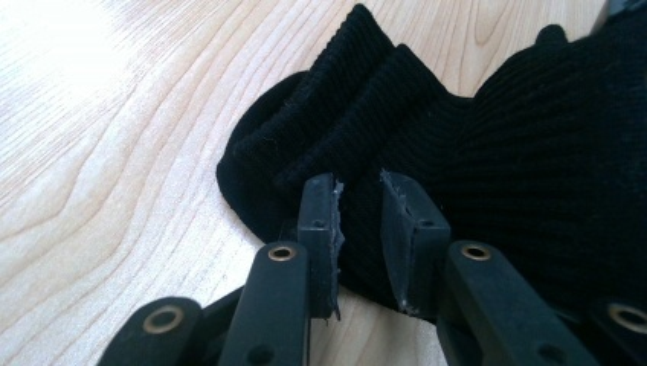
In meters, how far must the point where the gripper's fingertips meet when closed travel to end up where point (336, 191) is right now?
0.025

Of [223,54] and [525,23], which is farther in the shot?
[525,23]

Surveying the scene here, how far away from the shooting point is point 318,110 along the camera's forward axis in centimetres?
9.5

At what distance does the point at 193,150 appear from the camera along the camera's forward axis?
0.127 m

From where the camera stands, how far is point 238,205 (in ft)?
0.329

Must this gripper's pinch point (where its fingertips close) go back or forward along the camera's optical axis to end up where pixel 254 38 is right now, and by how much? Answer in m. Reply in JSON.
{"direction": "forward", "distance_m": 0.048}

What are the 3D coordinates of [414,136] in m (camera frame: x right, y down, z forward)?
(0.030, -0.015, 0.108)

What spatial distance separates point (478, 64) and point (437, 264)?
0.140 meters

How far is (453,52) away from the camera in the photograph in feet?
0.575

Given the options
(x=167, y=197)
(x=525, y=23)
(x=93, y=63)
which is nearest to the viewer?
(x=167, y=197)

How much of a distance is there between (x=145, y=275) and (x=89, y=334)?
2.1cm

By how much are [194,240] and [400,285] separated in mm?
70

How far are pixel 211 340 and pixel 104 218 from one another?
75 mm

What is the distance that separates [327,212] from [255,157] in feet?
0.098

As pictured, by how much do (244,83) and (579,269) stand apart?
13.4cm

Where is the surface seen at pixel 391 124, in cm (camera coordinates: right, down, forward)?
(2.1, -1.8, 10.3)

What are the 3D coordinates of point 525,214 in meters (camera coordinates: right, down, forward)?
(0.046, 0.007, 0.074)

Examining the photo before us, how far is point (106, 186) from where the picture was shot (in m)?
0.116

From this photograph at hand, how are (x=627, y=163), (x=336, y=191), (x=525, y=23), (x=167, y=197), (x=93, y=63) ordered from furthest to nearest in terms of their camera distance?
1. (x=525, y=23)
2. (x=93, y=63)
3. (x=167, y=197)
4. (x=336, y=191)
5. (x=627, y=163)

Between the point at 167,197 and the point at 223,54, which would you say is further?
the point at 223,54

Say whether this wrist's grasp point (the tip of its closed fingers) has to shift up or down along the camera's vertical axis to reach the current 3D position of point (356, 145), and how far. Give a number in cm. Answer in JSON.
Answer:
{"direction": "up", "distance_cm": 1.8}

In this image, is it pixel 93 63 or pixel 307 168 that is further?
pixel 93 63

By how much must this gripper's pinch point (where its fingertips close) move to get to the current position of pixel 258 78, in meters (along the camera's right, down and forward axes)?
(-0.039, -0.055, 0.036)

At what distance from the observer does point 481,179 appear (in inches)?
3.42

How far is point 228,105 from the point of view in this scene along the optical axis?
0.140 metres

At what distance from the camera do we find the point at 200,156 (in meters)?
0.127

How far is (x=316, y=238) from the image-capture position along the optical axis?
7.2 cm
